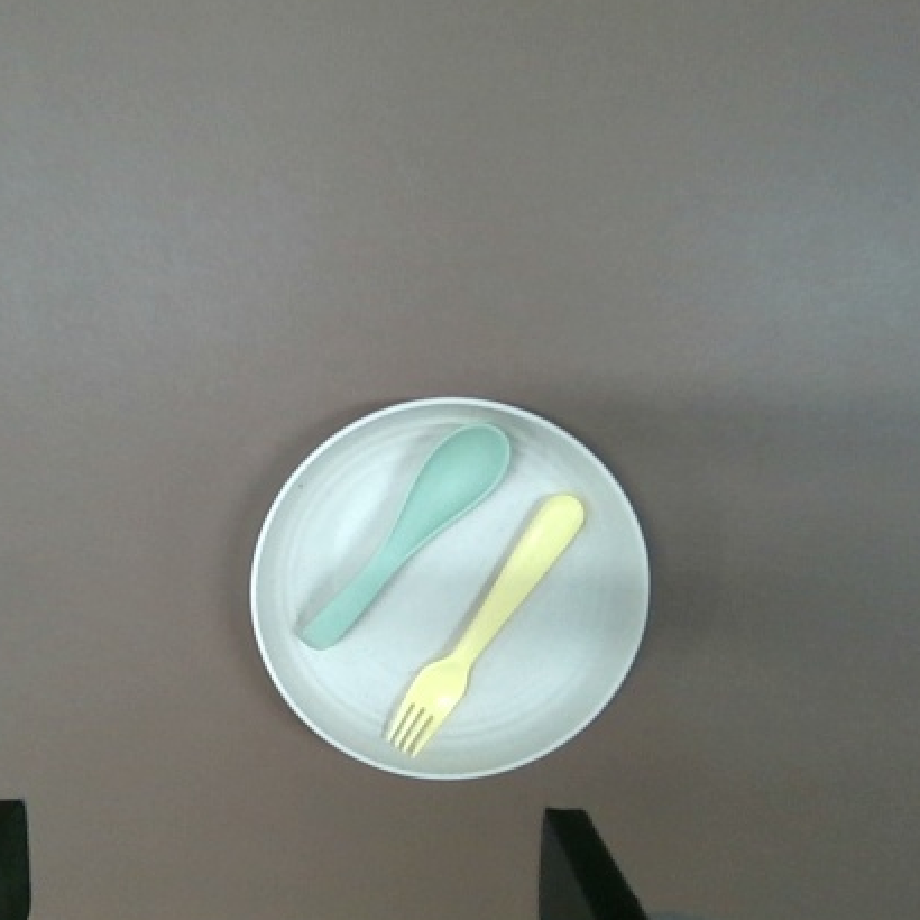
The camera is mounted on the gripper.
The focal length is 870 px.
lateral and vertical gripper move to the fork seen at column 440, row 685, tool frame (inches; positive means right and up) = [2.5, -1.9]
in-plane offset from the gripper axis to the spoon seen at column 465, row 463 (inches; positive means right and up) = [2.8, 2.8]
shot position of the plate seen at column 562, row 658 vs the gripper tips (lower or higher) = higher
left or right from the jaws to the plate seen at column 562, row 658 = right
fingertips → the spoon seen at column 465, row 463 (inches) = 11.4
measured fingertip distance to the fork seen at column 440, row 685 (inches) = 12.1
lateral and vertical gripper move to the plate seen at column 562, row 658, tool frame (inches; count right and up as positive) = [5.0, -1.3]
